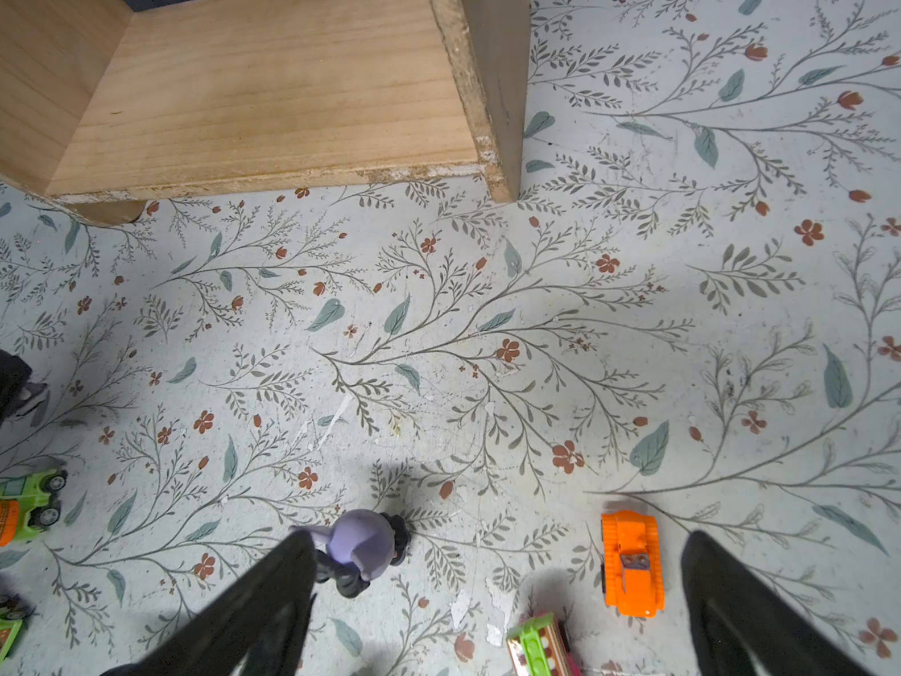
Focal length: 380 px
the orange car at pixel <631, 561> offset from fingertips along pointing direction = 5.9 centimetres
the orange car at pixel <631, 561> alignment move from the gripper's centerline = 6.7 centimetres to the right, then 9.3 centimetres down
